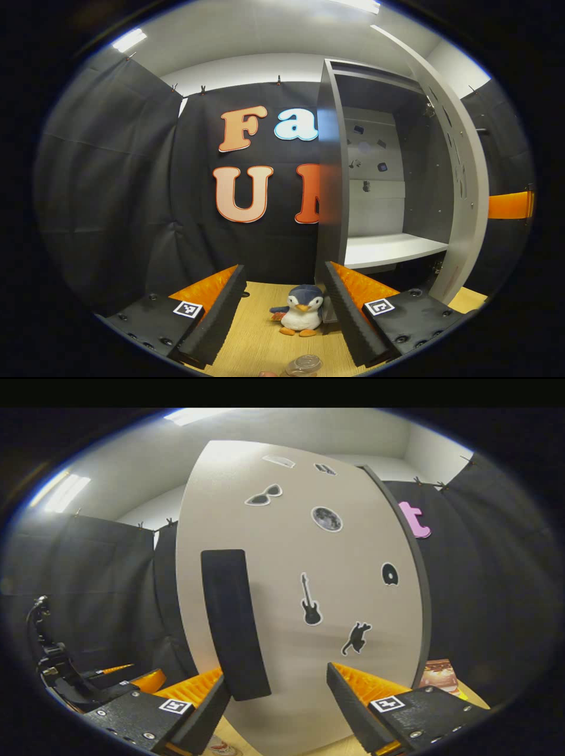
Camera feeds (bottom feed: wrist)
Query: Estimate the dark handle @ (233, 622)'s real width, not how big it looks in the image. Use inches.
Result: 1.2
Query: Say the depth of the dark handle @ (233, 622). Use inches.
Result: 4.8
